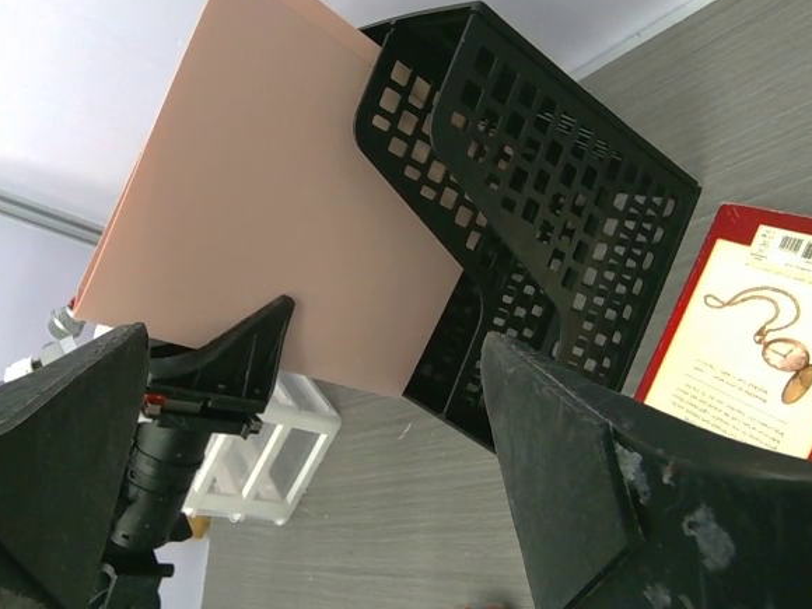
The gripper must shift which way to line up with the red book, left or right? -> right
